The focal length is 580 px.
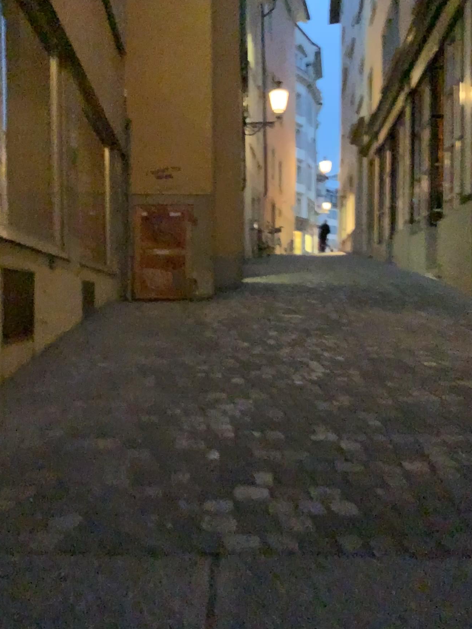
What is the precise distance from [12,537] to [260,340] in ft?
10.3

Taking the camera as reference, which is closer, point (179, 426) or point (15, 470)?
point (15, 470)

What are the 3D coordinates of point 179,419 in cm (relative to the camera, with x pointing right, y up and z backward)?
(-25, -47, -260)

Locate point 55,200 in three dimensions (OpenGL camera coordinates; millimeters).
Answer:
(-1476, 933, -4704)

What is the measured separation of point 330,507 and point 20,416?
1.54 m

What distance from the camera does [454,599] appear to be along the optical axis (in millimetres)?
1269

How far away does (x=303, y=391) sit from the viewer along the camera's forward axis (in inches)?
120

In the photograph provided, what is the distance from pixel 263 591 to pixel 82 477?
0.86 metres

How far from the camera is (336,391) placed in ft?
10.1

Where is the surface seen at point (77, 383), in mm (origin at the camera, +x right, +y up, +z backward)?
(-875, -384, -3175)

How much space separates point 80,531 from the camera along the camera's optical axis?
1.59 meters

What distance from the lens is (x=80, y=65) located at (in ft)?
15.0

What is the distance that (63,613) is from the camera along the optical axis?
1.22m

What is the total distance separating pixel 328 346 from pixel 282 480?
2.49 meters

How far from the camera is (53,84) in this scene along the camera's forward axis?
461cm

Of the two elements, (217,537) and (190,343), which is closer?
(217,537)

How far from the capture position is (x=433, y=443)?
231 cm

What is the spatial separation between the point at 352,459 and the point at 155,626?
1.14 m

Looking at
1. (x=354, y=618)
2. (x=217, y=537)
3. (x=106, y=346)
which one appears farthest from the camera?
(x=106, y=346)

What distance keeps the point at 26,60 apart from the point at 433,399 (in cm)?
359

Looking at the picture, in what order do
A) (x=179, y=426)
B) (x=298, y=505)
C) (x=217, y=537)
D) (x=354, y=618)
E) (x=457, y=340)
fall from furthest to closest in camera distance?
(x=457, y=340), (x=179, y=426), (x=298, y=505), (x=217, y=537), (x=354, y=618)

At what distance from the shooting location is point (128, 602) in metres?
1.26

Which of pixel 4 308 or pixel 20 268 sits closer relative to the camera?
pixel 4 308
